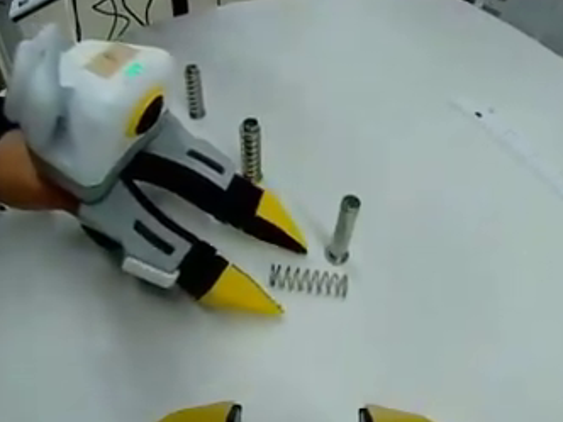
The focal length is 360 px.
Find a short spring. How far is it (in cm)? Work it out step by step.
Position in the image: (287, 278)
Endpoints: (271, 275), (348, 286)
Size in the image = √((348 − 271)² + (286 − 275)²) = 78 px
Real size ≈ 5.3 cm
Distance from the camera = focal length × real size ÷ size in the image = 360 × 5.3 ÷ 78 = 24.5 cm
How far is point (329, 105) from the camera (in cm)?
36.2
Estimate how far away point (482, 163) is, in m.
0.330
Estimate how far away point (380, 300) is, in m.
0.239
